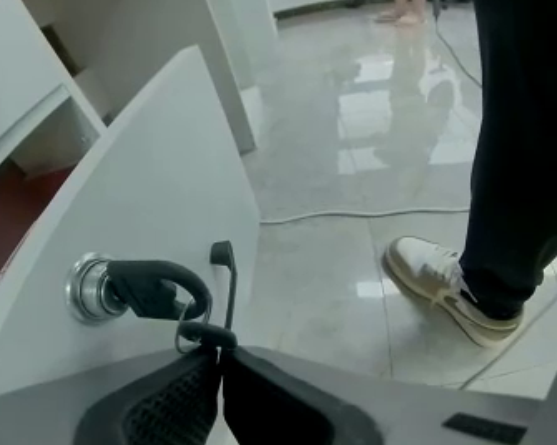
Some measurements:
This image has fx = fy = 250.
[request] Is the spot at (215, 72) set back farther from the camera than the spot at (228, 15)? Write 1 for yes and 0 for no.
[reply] 0
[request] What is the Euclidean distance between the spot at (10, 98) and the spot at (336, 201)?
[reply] 61.8 cm
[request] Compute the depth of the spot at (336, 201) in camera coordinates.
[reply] 62.7 cm
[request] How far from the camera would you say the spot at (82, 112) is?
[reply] 16.0 cm
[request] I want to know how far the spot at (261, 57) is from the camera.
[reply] 134.3 cm
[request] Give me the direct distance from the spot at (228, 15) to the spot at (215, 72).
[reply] 32.9 cm
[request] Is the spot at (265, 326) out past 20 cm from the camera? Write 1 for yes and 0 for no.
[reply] 1
